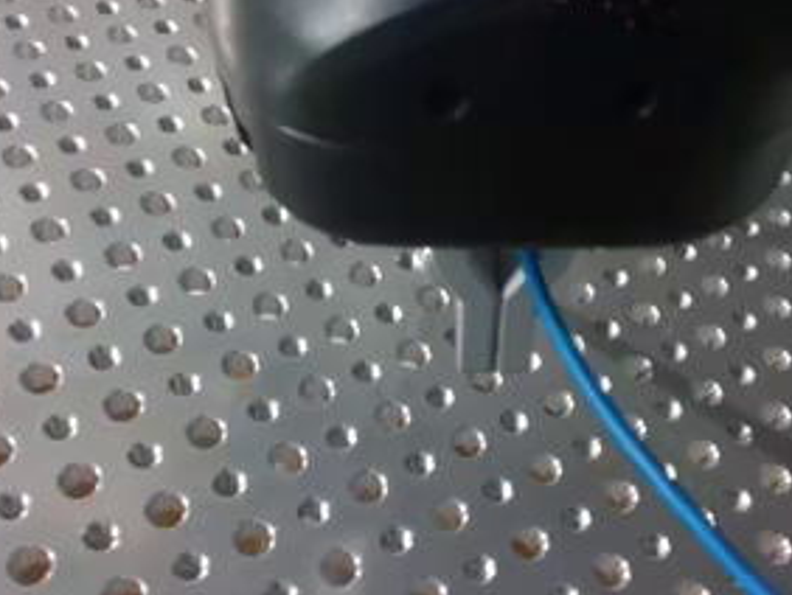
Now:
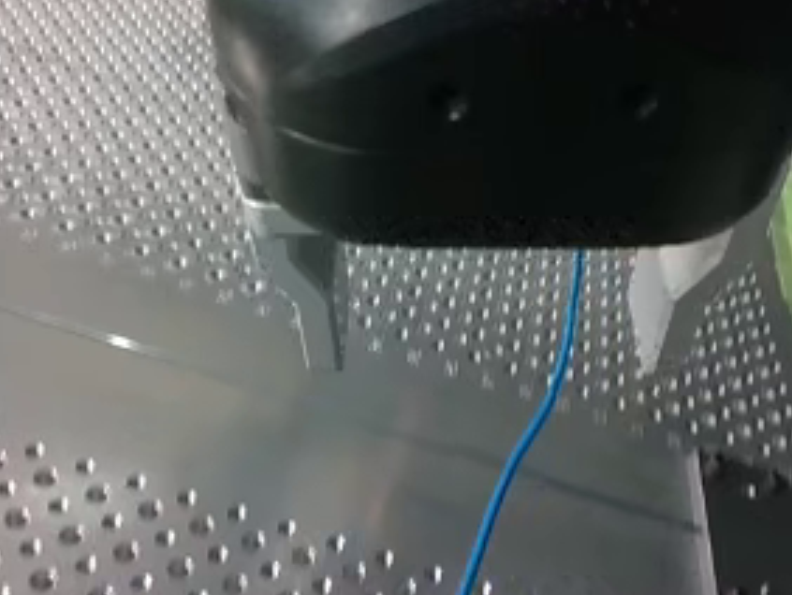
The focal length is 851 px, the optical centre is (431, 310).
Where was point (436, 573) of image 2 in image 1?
out of view
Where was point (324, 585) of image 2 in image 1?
out of view
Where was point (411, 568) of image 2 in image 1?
out of view
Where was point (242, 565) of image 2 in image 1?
out of view
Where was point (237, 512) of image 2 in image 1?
out of view
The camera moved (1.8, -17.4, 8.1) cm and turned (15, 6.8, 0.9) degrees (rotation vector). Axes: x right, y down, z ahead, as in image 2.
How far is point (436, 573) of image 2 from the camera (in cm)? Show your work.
Same point in image 1: out of view, so can't triangulate
Depth by eye ≈ 33.3 cm
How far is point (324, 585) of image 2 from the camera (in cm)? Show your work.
Same point in image 1: out of view, so can't triangulate
Depth by eye ≈ 31.3 cm
